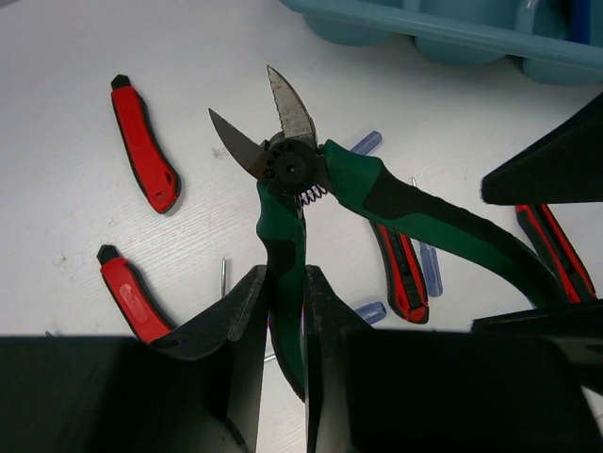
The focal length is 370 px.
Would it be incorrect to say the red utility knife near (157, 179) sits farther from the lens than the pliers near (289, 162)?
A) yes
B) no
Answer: B) no
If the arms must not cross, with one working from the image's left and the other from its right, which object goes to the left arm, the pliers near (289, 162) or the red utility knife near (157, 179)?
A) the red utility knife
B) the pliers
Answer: A) the red utility knife
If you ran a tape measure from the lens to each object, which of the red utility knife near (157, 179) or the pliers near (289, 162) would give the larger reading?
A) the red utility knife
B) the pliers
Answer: A) the red utility knife
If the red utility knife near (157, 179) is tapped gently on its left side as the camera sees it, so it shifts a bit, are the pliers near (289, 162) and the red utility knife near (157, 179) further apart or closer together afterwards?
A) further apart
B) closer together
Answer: B) closer together
